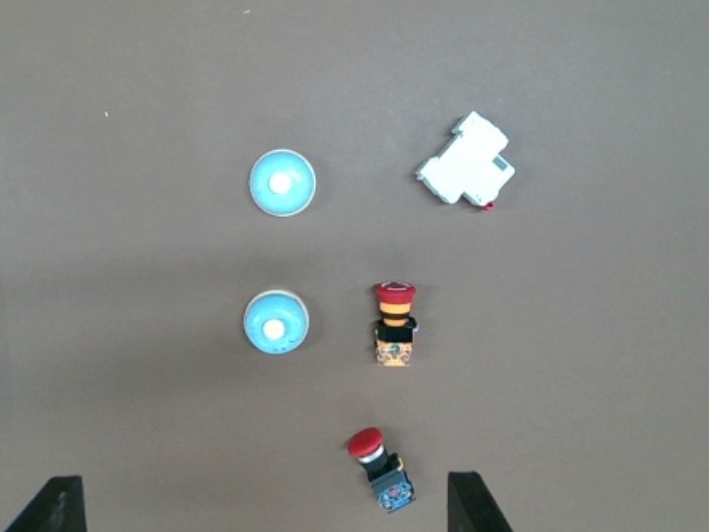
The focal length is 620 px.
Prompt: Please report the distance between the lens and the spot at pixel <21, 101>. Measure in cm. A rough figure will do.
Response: Looks like 57 cm.

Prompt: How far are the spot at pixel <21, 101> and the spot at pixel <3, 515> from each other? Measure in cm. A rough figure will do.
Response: About 44 cm apart.

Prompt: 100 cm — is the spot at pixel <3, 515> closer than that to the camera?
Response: yep

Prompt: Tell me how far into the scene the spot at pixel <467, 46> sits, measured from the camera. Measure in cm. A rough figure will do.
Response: It's about 59 cm away.

